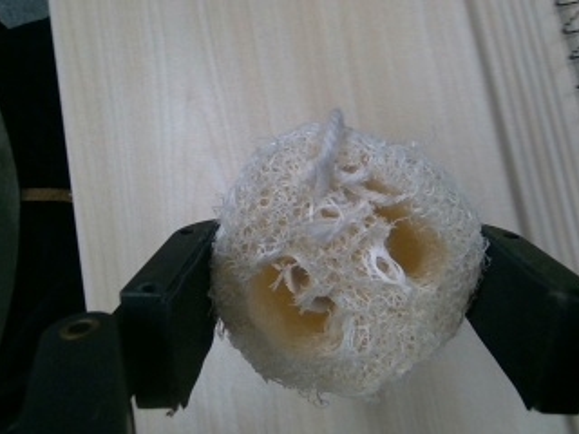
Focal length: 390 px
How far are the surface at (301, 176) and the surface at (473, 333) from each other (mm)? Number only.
132
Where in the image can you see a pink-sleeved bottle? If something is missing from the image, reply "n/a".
n/a
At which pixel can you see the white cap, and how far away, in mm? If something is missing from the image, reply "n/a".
n/a
